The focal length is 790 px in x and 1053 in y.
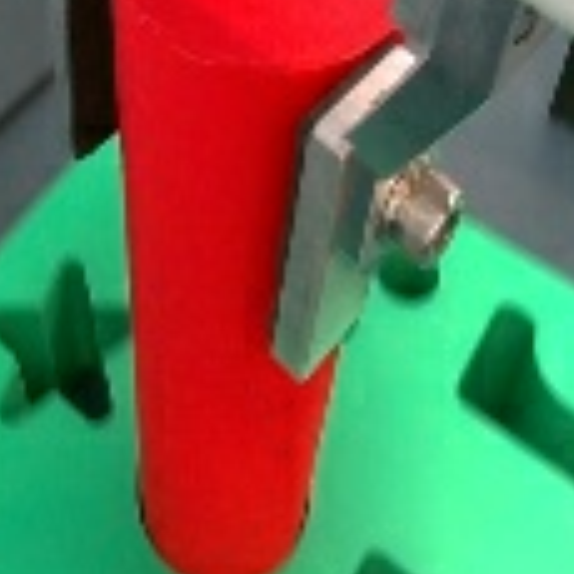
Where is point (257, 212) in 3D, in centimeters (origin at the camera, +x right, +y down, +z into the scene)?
(-0.6, -1.0, 14.6)

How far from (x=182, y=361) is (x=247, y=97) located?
2.14 inches

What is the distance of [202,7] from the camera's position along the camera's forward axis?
130 millimetres

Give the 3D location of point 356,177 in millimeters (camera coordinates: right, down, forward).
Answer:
(10, -13, 127)

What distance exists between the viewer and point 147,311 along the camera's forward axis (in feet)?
0.561

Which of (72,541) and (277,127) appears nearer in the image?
(277,127)

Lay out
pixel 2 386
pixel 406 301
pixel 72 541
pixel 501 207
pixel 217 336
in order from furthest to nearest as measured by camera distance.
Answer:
pixel 501 207 → pixel 406 301 → pixel 2 386 → pixel 72 541 → pixel 217 336

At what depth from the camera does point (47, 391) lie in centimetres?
29.2

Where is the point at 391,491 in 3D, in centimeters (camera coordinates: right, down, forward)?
(3.1, 4.7, 24.2)

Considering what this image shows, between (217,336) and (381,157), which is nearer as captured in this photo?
(381,157)

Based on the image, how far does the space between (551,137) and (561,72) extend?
0.022 meters

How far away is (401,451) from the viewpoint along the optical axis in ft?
0.818

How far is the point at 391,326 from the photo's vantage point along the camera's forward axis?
27.4cm

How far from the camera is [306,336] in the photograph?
5.75 inches

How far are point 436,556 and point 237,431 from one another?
0.084 meters

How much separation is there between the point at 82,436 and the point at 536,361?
0.150m

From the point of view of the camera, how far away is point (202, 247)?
5.93 inches

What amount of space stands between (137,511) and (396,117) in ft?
0.468

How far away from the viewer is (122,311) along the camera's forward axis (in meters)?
0.271

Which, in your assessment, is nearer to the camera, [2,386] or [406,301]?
[2,386]

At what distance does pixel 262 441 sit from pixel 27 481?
0.092 m

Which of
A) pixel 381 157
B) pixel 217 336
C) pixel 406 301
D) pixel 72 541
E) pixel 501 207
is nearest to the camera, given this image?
pixel 381 157

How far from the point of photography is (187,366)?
0.170m
